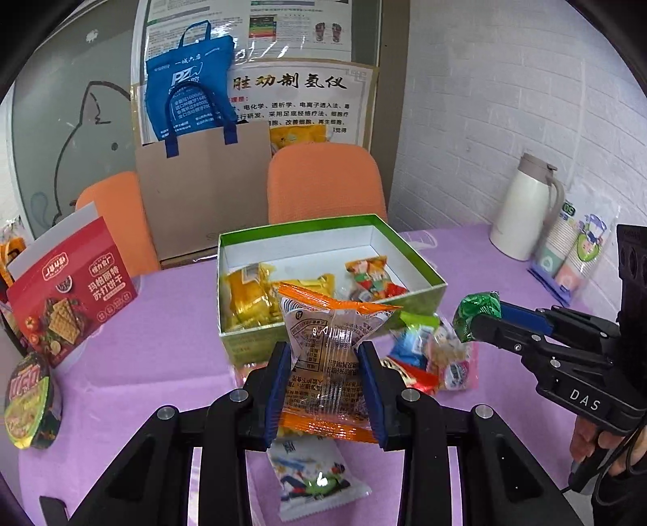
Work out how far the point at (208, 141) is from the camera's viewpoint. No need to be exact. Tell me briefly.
From where the picture was taken, the point at (208, 141) is about 22 in away.
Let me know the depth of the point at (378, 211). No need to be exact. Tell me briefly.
The point at (378, 211) appears at a camera distance of 30 in.
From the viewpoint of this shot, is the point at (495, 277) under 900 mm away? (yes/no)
yes
